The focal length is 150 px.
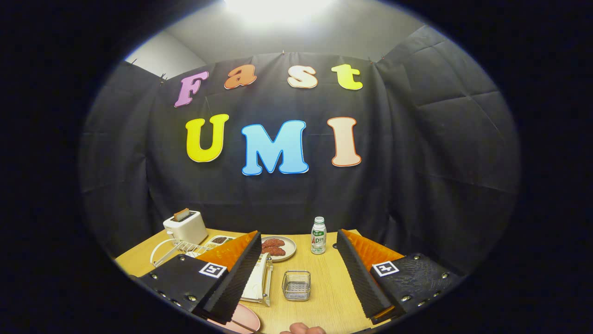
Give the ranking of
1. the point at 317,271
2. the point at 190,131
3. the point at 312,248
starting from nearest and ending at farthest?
the point at 317,271, the point at 312,248, the point at 190,131

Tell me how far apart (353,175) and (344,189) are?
0.333ft

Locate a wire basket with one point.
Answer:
[296,285]

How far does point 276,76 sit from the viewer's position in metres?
0.725

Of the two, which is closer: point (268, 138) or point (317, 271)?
point (317, 271)

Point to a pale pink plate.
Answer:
[241, 320]

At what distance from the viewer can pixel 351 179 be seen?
773 mm

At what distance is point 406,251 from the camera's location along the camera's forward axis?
0.592m

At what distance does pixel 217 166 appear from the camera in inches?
29.49

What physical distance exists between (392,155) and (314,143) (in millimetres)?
459

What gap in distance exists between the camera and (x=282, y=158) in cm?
75.4

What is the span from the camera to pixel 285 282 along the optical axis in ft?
1.083

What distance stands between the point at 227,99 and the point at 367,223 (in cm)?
118.5

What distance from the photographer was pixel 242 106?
0.732m

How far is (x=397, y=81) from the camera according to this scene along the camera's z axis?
0.599 m

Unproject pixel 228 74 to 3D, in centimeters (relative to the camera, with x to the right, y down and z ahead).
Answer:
(-48.2, -74.3, 71.0)

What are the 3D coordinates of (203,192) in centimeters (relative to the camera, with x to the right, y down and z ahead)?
(-57.0, 12.9, 75.3)

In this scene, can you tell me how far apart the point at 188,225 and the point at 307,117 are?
84.7 cm

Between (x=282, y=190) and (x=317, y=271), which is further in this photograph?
(x=282, y=190)
